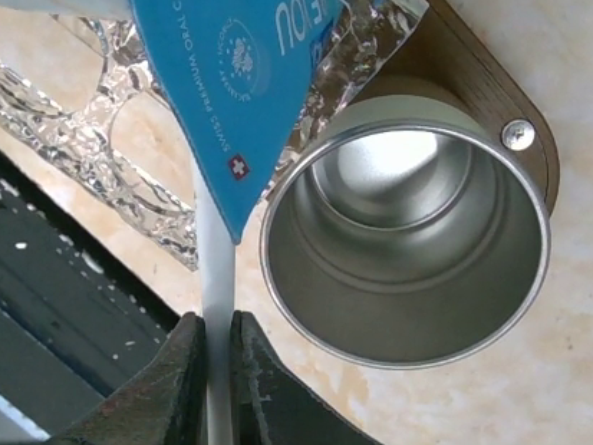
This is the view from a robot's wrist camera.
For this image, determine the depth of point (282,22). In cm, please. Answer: I'd estimate 12.1 centimetres.
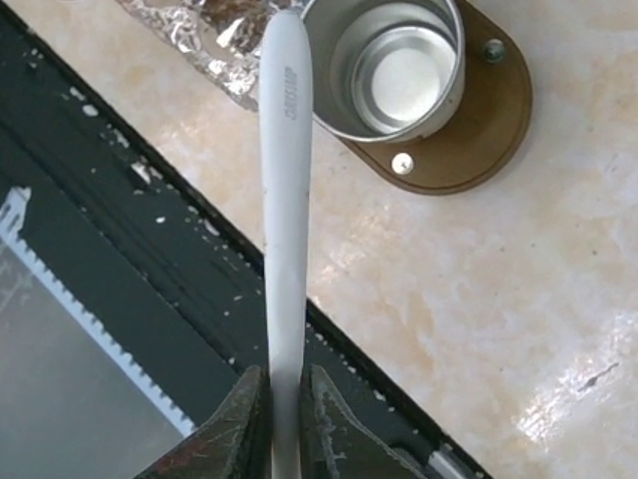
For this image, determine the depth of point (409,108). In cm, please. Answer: I'd estimate 37.5 centimetres.
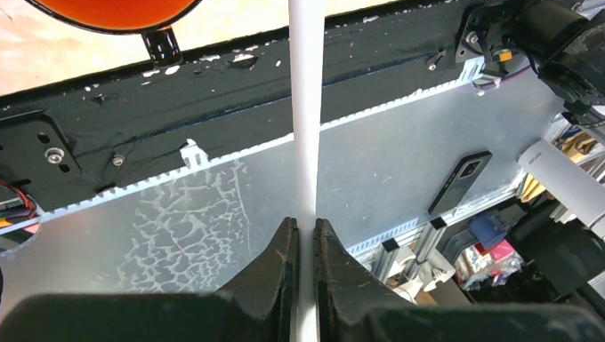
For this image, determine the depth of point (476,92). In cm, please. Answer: I'd estimate 53.9 centimetres.
